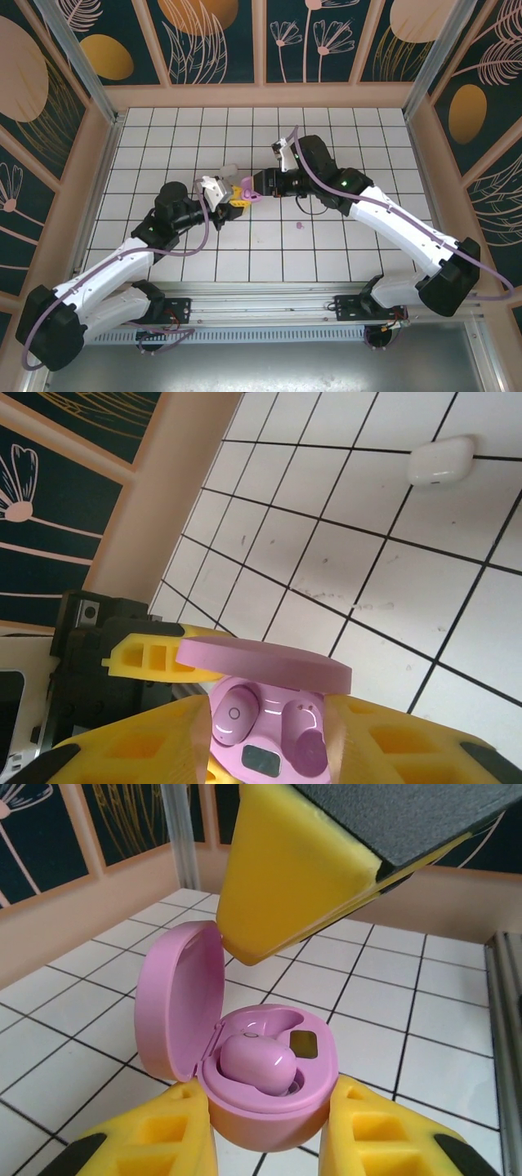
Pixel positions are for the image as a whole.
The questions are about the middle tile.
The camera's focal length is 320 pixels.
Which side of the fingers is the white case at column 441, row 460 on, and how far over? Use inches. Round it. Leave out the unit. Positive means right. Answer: 7
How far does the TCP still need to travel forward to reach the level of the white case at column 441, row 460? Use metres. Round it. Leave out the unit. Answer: 0.28
